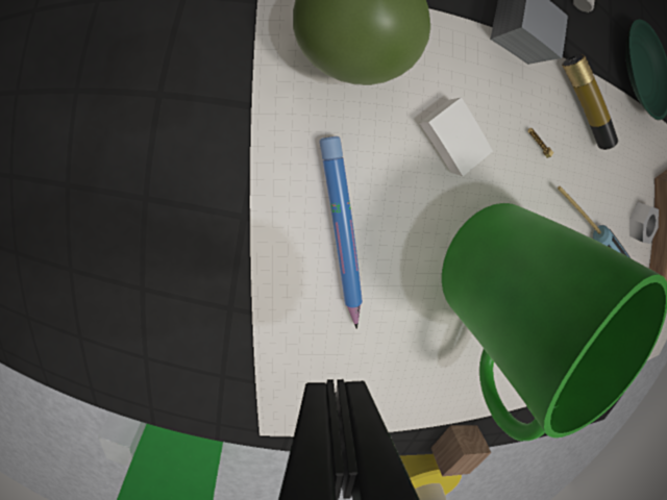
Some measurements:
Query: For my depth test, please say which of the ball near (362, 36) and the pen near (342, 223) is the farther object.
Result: I'd go with the pen.
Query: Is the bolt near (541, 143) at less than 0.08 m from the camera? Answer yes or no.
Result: No.
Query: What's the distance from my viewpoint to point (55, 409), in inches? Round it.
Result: Depth: 52 in.
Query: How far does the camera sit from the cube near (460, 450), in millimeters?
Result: 219 mm or so.
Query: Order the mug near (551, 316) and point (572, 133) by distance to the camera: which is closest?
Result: The closer one is the mug near (551, 316).
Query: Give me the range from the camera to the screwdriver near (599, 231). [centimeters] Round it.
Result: 18 cm or so.
